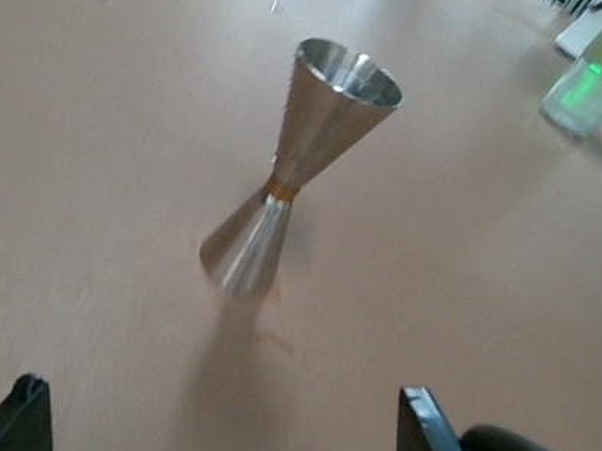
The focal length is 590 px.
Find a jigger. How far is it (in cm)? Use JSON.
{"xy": [296, 179], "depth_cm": 26.5}
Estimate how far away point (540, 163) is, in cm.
62.5
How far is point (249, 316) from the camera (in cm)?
28.0
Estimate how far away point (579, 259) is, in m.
0.484
